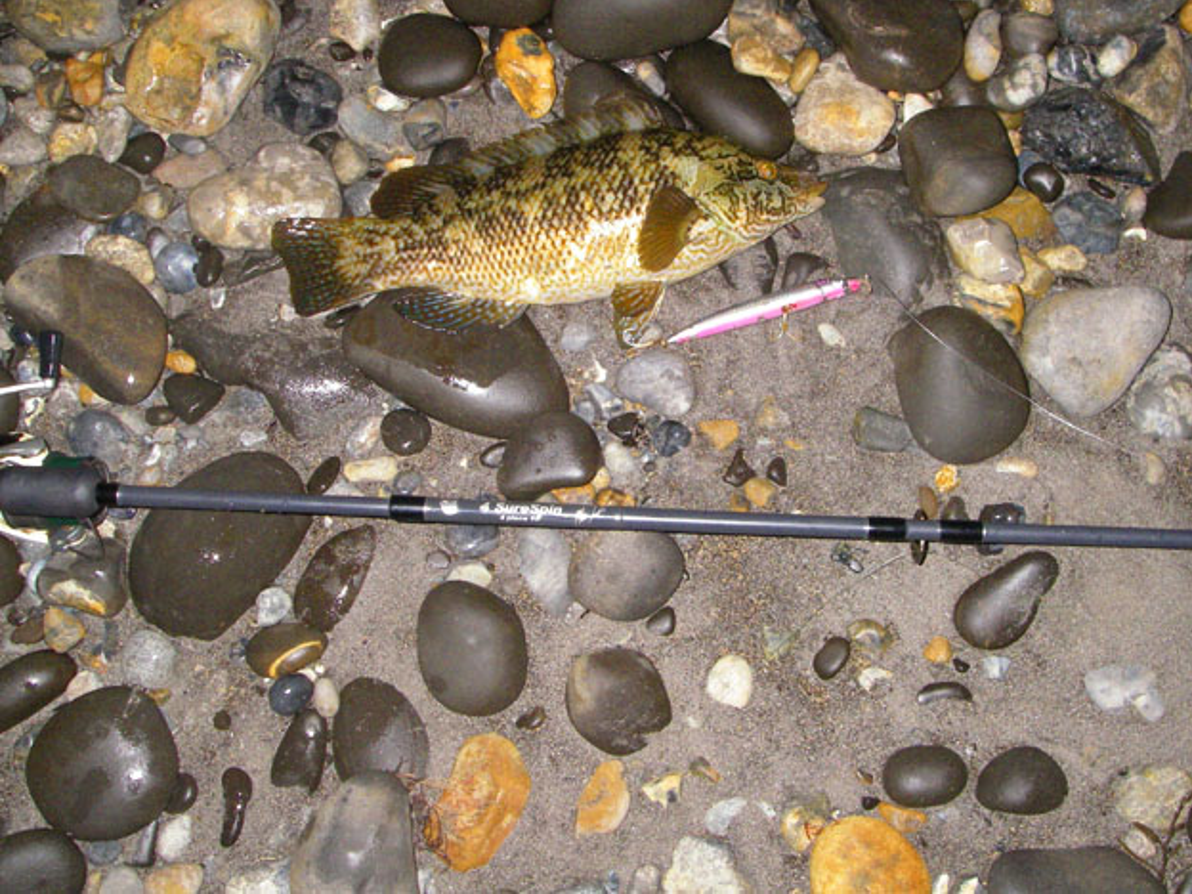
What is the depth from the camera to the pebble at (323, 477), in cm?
94.0
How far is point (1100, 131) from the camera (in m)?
0.963
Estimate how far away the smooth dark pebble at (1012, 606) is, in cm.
84.7
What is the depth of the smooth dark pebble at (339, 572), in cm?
84.8
